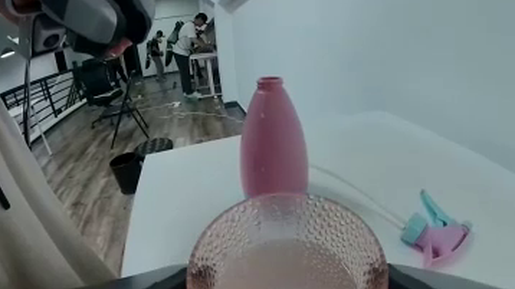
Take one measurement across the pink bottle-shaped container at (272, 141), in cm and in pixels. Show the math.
Actual size ≈ 6.6 cm
Edge pixels: (242, 137), (304, 137)
Size in pixels = 304 − 242 = 62 px
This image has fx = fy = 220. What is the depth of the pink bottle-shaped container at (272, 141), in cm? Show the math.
Distance = focal length × actual size / size in pixels = 220 × 6.6 / 62 = 23.4 cm
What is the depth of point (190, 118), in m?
2.963
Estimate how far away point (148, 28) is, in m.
0.130
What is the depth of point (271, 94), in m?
0.209
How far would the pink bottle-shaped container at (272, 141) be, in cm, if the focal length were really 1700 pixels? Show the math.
Distance = focal length × actual size / size in pixels = 1700 × 6.6 / 62 = 181.0 cm
